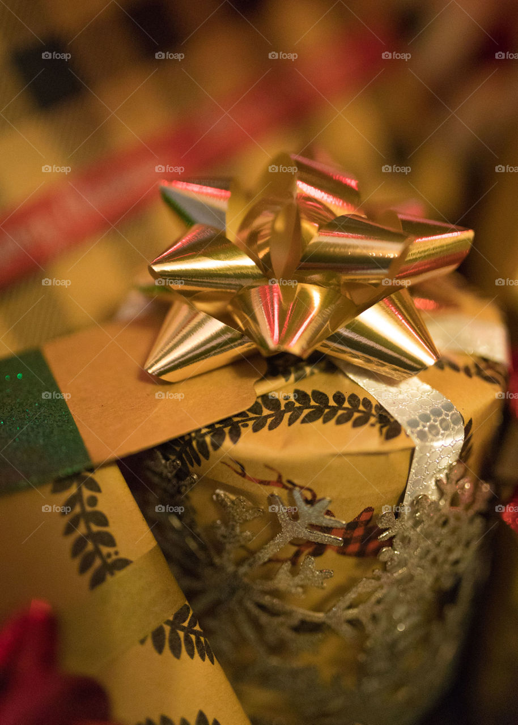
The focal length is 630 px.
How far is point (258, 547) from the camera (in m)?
0.144
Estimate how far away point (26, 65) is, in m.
0.154
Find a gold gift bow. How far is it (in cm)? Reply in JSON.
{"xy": [296, 276], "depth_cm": 14.5}
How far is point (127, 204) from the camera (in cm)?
17.0
